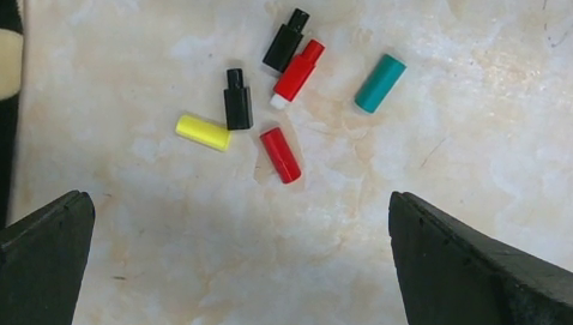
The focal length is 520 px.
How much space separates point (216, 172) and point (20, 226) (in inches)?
7.73

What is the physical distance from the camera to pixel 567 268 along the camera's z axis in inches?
11.47

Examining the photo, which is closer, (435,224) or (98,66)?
(435,224)

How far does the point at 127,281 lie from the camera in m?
0.330

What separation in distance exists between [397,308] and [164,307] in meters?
0.144

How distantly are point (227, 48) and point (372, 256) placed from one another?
144 millimetres

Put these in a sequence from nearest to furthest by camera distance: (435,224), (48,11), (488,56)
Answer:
(435,224) → (488,56) → (48,11)

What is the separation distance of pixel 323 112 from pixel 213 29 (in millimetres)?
76

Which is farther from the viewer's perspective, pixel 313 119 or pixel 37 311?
pixel 313 119

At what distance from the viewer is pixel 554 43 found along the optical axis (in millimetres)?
264

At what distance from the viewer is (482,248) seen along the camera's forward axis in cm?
10.6

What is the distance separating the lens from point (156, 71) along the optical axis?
293 millimetres

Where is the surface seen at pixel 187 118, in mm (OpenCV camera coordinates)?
(-57, -25, 292)

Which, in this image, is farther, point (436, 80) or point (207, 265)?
point (207, 265)

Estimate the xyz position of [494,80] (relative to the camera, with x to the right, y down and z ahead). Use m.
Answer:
(0.105, -0.042, 0.272)

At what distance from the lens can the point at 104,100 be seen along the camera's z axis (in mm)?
301

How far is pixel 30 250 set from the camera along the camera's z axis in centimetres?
10.2

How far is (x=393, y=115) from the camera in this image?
283 millimetres

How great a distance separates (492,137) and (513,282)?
206 mm

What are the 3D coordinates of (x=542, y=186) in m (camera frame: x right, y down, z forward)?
(0.132, 0.012, 0.282)

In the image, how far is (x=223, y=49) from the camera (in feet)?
0.935

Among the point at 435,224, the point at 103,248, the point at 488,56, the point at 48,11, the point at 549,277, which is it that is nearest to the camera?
the point at 549,277

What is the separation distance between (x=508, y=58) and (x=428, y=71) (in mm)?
39
